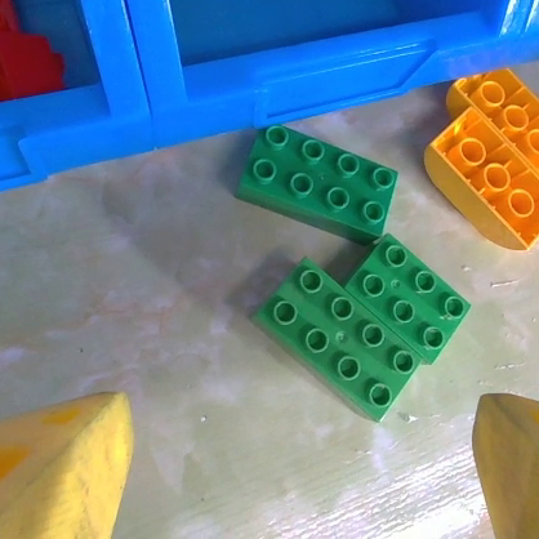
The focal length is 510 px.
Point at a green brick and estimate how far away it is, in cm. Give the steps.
Position in the image: (315, 319)
Endpoints: (280, 289), (400, 391)
Span in the image = √((400 - 280)² + (391 - 289)²) = 157 px
Physical span ≈ 6.2 cm
Distance from the camera = focal length · physical span / span in the image = 510 · 6.2 / 157 = 20.1 cm
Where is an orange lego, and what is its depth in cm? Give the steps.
Position in the image: (472, 164)
Endpoints: (462, 212), (520, 157)
Span in the image = √((520 - 462)² + (212 - 157)²) = 80 px
Physical span ≈ 3.7 cm
Distance from the camera = focal length · physical span / span in the image = 510 · 3.7 / 80 = 23.6 cm
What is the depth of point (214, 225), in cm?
21.8
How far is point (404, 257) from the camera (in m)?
0.208
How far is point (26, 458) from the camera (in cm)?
6.8
